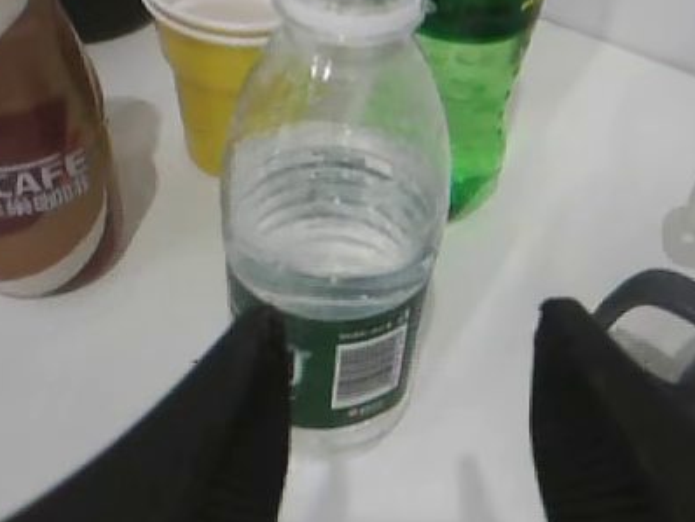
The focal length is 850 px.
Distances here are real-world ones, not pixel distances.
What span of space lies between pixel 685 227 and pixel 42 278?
0.846 feet

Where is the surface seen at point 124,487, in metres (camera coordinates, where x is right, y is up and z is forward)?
(-0.019, -0.020, 0.080)

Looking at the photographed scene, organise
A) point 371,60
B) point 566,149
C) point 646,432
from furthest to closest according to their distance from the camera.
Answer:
point 566,149 > point 371,60 > point 646,432

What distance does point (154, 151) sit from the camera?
0.393 m

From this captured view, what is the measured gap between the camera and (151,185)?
377mm

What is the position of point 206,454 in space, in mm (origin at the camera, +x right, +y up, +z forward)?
(-13, -18, 85)

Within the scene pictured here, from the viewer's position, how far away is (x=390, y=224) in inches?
8.02

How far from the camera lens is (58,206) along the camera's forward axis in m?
0.304

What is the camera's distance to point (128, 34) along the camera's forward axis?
1.499ft

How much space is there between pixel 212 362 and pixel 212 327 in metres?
0.225

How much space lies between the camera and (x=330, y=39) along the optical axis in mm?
181

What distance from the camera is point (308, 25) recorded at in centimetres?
18.0

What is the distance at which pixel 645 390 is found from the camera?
0.302ft

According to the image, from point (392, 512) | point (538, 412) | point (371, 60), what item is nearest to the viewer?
point (538, 412)

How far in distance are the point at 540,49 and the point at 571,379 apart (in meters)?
0.392

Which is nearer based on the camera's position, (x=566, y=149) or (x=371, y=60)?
(x=371, y=60)

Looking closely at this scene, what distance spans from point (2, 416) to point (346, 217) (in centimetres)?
16.0

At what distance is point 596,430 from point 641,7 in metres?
0.412

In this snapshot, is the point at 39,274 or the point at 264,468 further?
the point at 39,274

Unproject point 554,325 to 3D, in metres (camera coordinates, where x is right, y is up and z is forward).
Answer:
(0.026, -0.008, 0.108)

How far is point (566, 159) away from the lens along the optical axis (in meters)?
0.394

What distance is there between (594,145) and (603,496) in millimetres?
338
